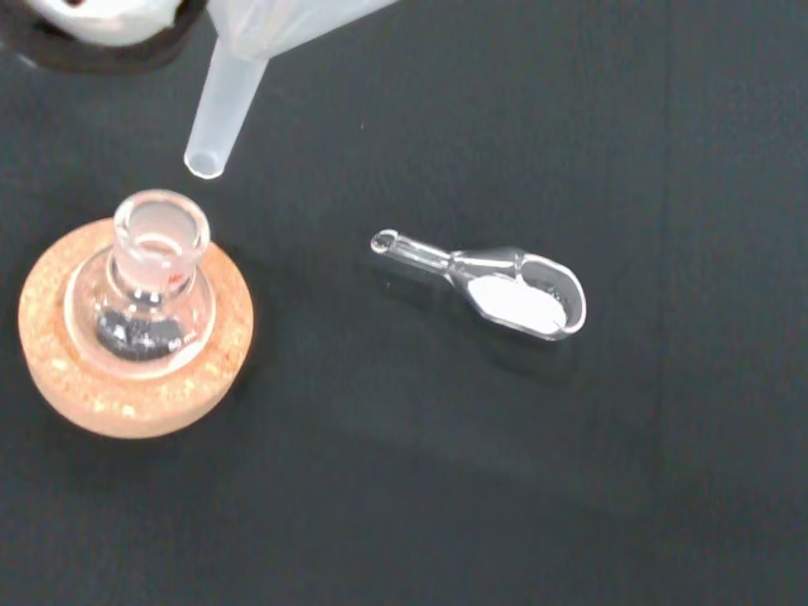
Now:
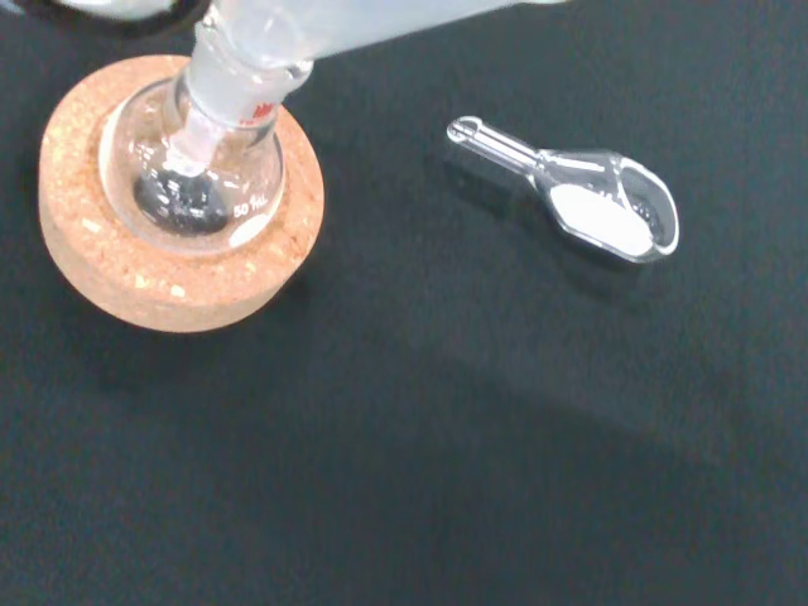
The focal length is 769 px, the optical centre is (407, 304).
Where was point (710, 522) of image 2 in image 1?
[627, 568]
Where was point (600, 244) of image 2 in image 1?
[517, 327]
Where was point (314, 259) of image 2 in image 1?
[254, 365]
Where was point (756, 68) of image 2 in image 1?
[672, 147]
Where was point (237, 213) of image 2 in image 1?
[173, 345]
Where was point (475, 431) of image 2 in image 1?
[402, 501]
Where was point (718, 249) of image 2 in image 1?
[634, 318]
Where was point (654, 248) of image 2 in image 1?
[561, 328]
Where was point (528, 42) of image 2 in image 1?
[449, 153]
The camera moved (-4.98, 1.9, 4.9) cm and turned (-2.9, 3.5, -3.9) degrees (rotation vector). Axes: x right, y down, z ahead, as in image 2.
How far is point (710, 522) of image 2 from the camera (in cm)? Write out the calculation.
In image 1: (627, 568)
Lens distortion: small
Without the rotation = (627, 568) rotated by (2.9, -3.5, 3.9) degrees = (557, 534)
Disparity in x = 557 - 710 = -153 px
Pixels from centre = 557 - 407 = 150 px
Depth = (focal length · move right - pixels from centre · move ahead) / disparity = (769 · (-4.98) - 150 · 4.9) / (-153) = (-3829.62 - 735) / (-153) = -4564.62 / (-153) = 29.8 cm
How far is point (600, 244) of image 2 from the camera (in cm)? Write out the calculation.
In image 1: (517, 327)
Lens distortion: small
Without the rotation = (517, 327) rotated by (2.9, -3.5, 3.9) degrees = (469, 294)
Disparity in x = 469 - 600 = -131 px
Pixels from centre = 469 - 407 = 62 px
Depth = (focal length · move right - pixels from centre · move ahead) / disparity = (769 · (-4.98) - 62 · 4.9) / (-131) = (-3829.62 - 303.8) / (-131) = -4133.42 / (-131) = 31.6 cm
